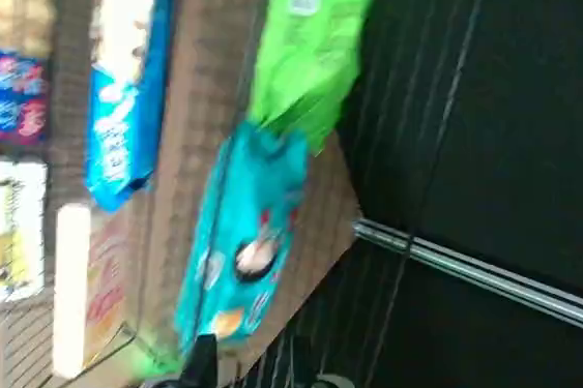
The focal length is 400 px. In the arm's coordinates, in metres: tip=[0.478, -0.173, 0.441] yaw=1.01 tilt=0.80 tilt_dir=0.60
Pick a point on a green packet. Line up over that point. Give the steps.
Green packet: at (305, 68)
Going straight down, the gripper lands at: (17, 162)
Error right in the picture ≈ 0.081 m
Error up in the picture ≈ 0.099 m
Picture right, in the arm's axes = (cos(yaw), sin(yaw)) = (cos(1.01), sin(1.01)) = (0.532, 0.847)
Picture up, in the arm's axes = (-sin(yaw), cos(yaw)) = (-0.847, 0.532)
Move = error right × picture right + error up × picture up = 0.081 × (0.532, 0.847) + 0.099 × (-0.847, 0.532) = (-0.041, 0.121) m
Goal = tip + move = (0.478, -0.173) + (-0.041, 0.121) = (0.437, -0.052) m
Length of the move = √((-0.041)² + 0.121²) = 0.128 m
Lined up to begin with (within 0.02 m)? 0.128 ≥ 0.02, so no
